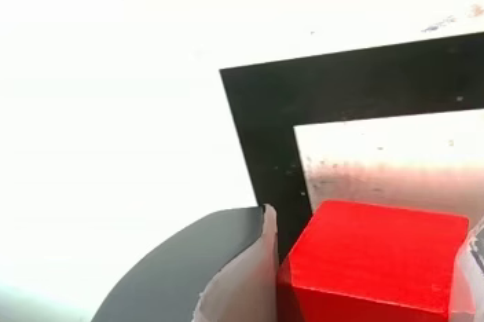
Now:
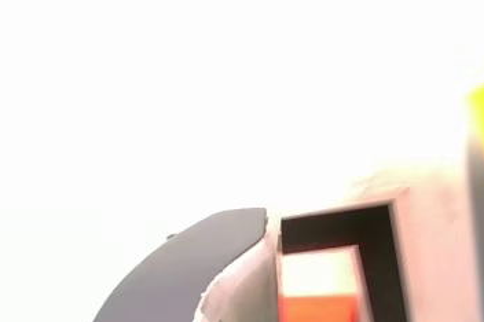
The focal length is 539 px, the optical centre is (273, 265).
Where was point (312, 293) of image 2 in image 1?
[443, 182]
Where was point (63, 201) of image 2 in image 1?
[64, 3]
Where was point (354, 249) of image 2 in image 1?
out of view
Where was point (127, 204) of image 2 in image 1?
[160, 8]
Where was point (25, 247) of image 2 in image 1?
[13, 83]
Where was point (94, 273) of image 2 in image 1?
[109, 129]
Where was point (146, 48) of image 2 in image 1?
out of view
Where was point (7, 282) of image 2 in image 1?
out of view
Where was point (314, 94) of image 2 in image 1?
out of view
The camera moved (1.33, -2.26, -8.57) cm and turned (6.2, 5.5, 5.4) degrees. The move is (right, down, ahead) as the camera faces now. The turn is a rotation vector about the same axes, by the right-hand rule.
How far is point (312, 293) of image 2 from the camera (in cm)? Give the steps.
Match in image 1: (443, 182)
Lens distortion: small
With the camera's turn undone = (443, 182) rotated by (-6.2, -5.5, -5.4) degrees = (381, 230)
Parallax in x = 381 − 312 = 69 px
Pixels from centre = 381 − 273 = 108 px
Depth = (focal length × move right − pixels from centre × move ahead) / parallax = (539 × 1.33 − 108 × (-8.57)) / 69 = (716.87 − (-925.56)) / 69 = 1642.43 / 69 = 23.8 cm
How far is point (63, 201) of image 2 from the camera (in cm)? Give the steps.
Match in image 1: (64, 3)
Lens distortion: small
With the camera's turn undone = (64, 3) rotated by (-6.2, -5.5, -5.4) degrees = (-9, 85)
Parallax in y = 85 − 201 = -116 px
Pixels from centre = 85 − 265 = -180 px
Depth = (focal length × move down − pixels from centre × move ahead) / parallax = (539 × (-2.26) − (-180) × (-8.57)) / (-116) = (-1218.14 − 1542.6) / (-116) = -2760.74 / (-116) = 23.8 cm
